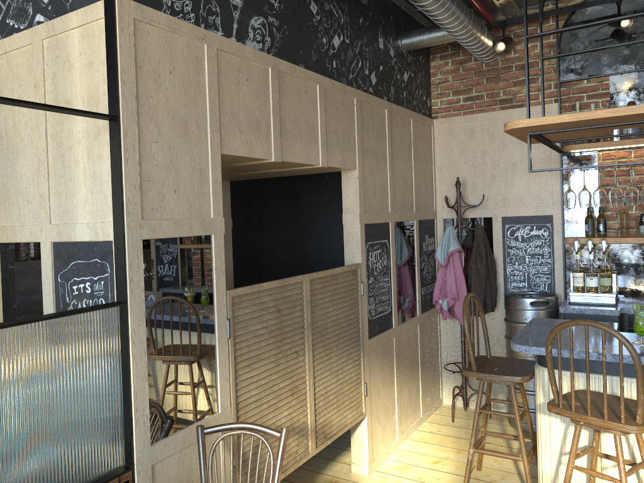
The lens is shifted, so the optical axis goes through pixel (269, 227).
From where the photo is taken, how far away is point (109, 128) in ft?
6.57

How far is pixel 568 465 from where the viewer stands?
8.66 ft

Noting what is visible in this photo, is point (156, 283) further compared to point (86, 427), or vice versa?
point (156, 283)

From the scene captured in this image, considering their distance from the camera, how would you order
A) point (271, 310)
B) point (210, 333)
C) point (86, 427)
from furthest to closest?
point (271, 310) → point (210, 333) → point (86, 427)

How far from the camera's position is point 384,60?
4047 millimetres

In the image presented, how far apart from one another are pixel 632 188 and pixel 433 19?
5.15 ft

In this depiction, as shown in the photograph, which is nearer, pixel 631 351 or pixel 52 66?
pixel 52 66

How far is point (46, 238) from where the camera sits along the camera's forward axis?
7.41 ft

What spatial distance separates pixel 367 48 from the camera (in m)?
3.80

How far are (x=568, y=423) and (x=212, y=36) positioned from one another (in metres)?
2.67

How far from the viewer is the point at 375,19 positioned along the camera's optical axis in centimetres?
393

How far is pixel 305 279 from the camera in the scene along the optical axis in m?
3.00

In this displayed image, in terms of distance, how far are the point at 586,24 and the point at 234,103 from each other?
198 centimetres

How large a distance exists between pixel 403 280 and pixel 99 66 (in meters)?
2.91

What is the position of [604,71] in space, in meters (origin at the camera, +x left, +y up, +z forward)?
(-2.51, 1.17, 4.17)

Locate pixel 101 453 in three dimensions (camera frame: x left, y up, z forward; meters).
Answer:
(0.58, -0.79, 1.92)

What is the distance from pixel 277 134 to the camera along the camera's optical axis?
9.23ft

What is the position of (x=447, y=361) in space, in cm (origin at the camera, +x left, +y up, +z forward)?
(-158, -119, 489)

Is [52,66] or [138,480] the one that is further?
[52,66]

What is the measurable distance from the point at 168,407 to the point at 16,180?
3.81ft

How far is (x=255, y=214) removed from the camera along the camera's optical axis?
17.2 ft

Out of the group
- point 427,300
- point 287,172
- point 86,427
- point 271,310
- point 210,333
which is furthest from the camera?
point 427,300

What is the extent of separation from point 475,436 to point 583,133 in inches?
75.0
